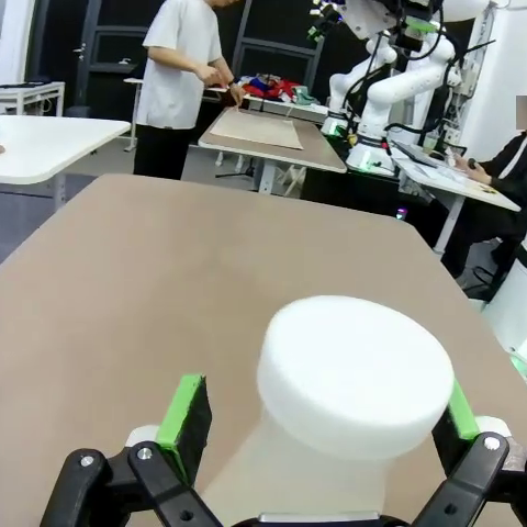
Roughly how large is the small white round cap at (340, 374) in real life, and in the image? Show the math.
True span ≈ 4.5 cm
Edge pixels: (262, 349), (443, 409)
Span in pixels = sqrt((443 - 262)^2 + (409 - 349)^2) = 191 px
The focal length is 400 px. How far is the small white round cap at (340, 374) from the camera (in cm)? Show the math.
Depth = focal length * true span / span in pixels = 400 * 4.5 / 191 = 9.4 cm
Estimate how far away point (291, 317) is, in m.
0.101
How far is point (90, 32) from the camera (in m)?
3.592
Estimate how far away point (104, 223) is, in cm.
47.9
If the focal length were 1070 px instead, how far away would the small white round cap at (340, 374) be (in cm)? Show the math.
Depth = focal length * true span / span in pixels = 1070 * 4.5 / 191 = 25.2 cm
